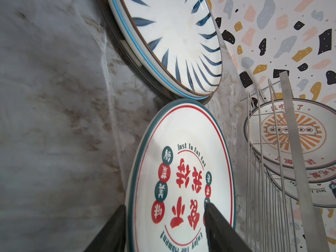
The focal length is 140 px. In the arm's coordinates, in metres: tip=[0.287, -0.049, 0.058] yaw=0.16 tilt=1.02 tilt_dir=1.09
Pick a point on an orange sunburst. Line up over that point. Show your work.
Orange sunburst: pixel (308, 141)
Spot straight below the gripper: (143, 208)
Gap right in the picture ~ 0.338 m
Gap up in the picture ~ 0.088 m
Picture right, in the arm's axes = (cos(yaw), sin(yaw)) = (cos(0.16), sin(0.16)) = (0.987, 0.159)
Picture up, in the arm's axes = (-sin(yaw), cos(yaw)) = (-0.159, 0.987)
Move = gap right * picture right + gap up * picture up = 0.338 * (0.987, 0.159) + 0.088 * (-0.159, 0.987) = (0.320, 0.141) m
New position = tip + move = (0.287, -0.049) + (0.320, 0.141) = (0.607, 0.092) m
Distance to move = sqrt(0.320**2 + 0.141**2) = 0.350 m
Lined up before moving (within 0.02 m)? 0.350 >= 0.02, so no
